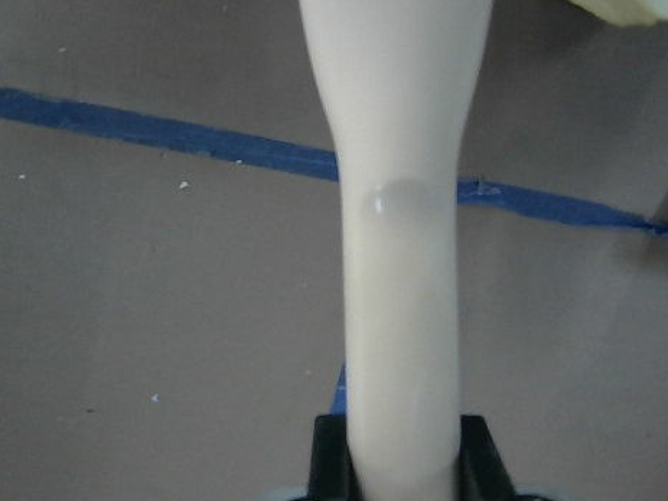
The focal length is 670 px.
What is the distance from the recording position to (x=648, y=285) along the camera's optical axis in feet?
0.81

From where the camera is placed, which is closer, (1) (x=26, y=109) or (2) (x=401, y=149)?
(2) (x=401, y=149)

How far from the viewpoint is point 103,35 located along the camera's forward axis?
0.20m

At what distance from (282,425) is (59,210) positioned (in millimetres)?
112

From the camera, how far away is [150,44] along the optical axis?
0.657 feet

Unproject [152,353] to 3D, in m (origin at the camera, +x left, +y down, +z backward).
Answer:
(0.064, 0.036, -0.240)

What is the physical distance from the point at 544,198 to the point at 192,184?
0.12 m

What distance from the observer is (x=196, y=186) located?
21.8 centimetres

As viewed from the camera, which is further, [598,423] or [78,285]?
[598,423]

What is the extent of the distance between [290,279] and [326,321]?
0.070 ft

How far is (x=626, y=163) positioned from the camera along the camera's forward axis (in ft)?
0.75

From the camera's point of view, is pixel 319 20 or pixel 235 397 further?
pixel 235 397

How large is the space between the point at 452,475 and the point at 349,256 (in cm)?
4.8

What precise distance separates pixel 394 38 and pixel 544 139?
119 mm

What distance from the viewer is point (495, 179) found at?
0.23 m

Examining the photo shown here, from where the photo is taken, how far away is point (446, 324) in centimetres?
13.3

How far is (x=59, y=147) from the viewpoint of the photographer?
0.21 meters

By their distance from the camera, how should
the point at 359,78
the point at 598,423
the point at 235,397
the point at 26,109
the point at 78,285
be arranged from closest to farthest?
the point at 359,78, the point at 26,109, the point at 78,285, the point at 235,397, the point at 598,423

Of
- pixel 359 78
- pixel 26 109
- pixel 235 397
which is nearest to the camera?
pixel 359 78

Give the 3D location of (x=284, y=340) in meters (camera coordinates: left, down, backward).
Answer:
(0.018, 0.032, -0.243)

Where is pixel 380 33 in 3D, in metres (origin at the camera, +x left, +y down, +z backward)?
(-0.008, -0.039, -0.120)

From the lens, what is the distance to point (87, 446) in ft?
0.83

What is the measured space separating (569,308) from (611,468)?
0.08 metres
